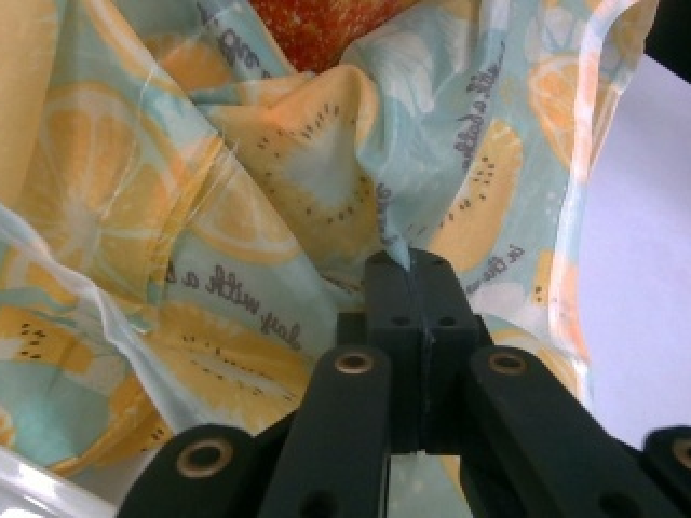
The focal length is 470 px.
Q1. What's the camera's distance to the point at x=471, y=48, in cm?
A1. It's about 11.2 cm away.

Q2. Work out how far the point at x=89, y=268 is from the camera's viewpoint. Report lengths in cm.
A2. Looks like 10.7 cm.

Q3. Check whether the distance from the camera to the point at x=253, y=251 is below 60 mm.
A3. No

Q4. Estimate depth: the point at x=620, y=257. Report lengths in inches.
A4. The point at x=620, y=257 sits about 9.6 in away.

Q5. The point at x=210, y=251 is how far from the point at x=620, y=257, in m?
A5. ~0.227 m

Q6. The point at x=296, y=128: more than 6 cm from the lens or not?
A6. Yes

